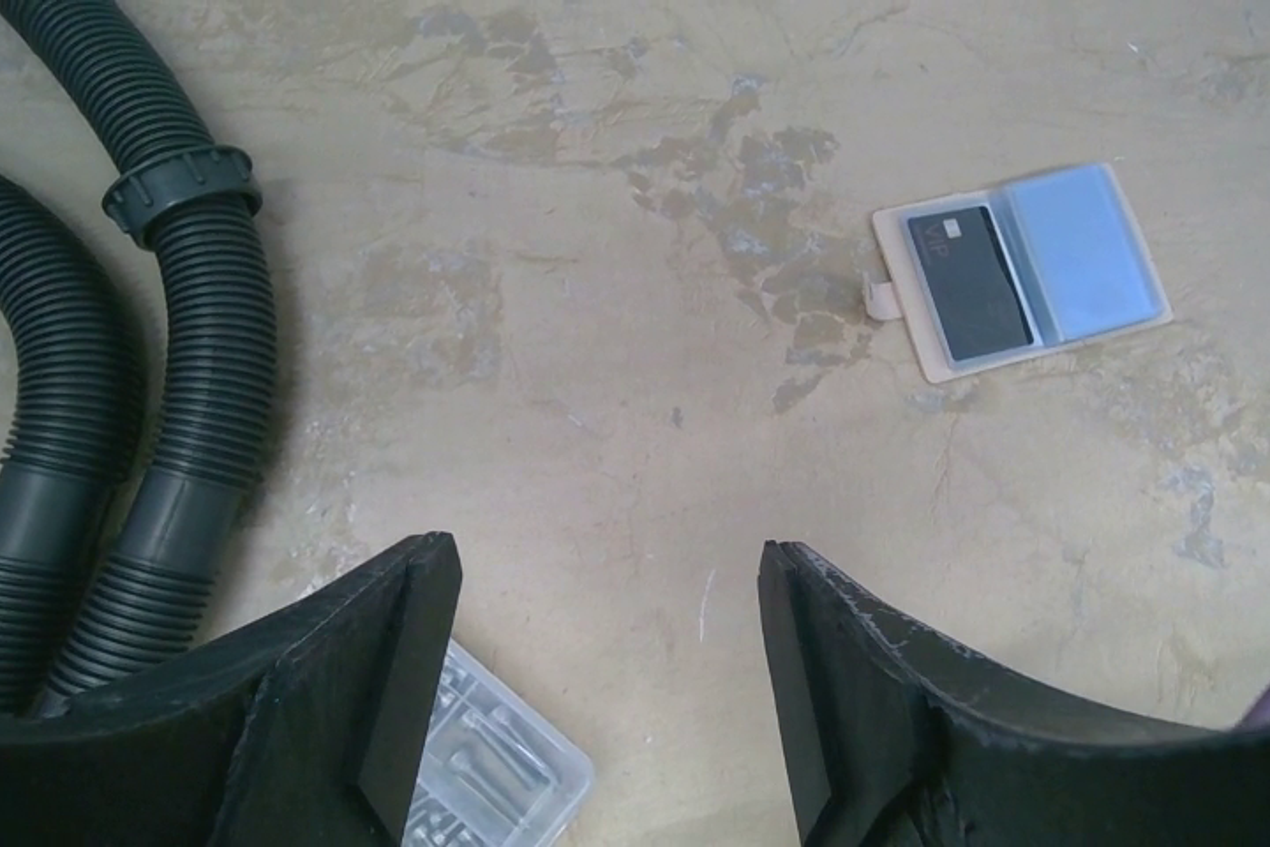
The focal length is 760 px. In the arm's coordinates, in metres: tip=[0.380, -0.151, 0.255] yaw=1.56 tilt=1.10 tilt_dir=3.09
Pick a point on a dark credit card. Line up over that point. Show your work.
Dark credit card: at (979, 313)
Where the gripper would land: (588, 598)
Gap right in the image ≈ 0.215 m
Gap up in the image ≈ 0.156 m
Image right, in the arm's axes = (cos(yaw), sin(yaw)) = (cos(1.56), sin(1.56)) = (0.011, 1.000)
Image up, in the arm's axes = (-sin(yaw), cos(yaw)) = (-1.000, 0.011)
Move = gap right · image right + gap up · image up = 0.215 · (0.011, 1.000) + 0.156 · (-1.000, 0.011) = (-0.154, 0.217) m
Goal = tip + move = (0.380, -0.151) + (-0.154, 0.217) = (0.226, 0.066) m
Distance to move = √((-0.154)² + 0.217²) = 0.266 m
Lined up before moving (within 0.02 m)? 0.266 ≥ 0.02, so no
